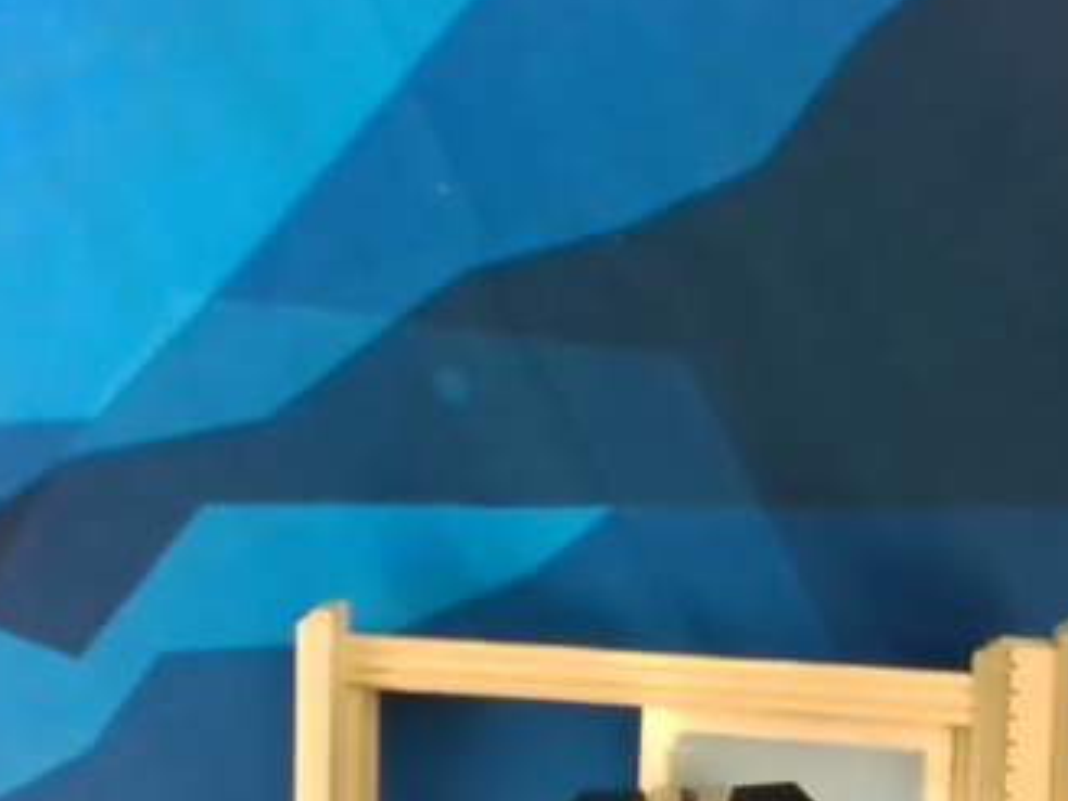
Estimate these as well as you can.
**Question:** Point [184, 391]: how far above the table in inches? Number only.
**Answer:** 0

